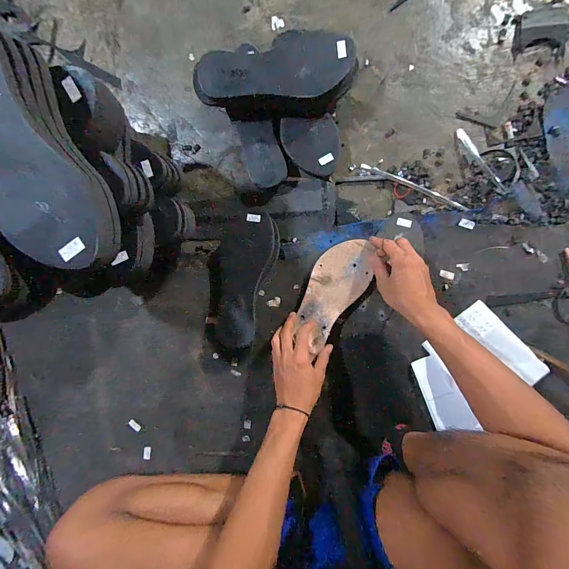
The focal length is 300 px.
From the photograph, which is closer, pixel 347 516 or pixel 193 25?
pixel 347 516

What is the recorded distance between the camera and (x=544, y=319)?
1.661ft

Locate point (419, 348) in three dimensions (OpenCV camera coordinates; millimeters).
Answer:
(236, 111, 526)

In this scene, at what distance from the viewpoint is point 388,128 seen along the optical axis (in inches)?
20.87

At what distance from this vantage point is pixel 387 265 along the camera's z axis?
45.8 centimetres

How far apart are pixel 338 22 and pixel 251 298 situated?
1.653 feet

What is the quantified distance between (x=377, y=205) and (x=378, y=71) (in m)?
0.23

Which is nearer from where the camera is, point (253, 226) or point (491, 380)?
point (491, 380)

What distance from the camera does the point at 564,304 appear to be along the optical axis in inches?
19.65

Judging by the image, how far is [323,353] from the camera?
51.1cm

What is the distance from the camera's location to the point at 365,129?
20.95 inches

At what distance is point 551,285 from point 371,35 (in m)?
0.52

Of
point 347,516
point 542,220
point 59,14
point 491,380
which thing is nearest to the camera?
point 491,380

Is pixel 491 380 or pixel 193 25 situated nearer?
pixel 491 380

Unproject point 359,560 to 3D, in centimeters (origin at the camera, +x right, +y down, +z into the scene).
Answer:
(9.7, 35.5, 38.7)

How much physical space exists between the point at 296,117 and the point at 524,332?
532 millimetres

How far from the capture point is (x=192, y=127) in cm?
55.6

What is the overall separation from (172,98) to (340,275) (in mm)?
447

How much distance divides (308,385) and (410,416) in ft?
0.68

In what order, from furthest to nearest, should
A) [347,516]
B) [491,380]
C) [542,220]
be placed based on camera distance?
[542,220] → [347,516] → [491,380]

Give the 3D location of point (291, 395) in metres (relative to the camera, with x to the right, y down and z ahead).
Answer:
(0.011, 0.167, 0.451)

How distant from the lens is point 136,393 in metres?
0.57

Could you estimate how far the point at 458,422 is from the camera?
52.2 centimetres
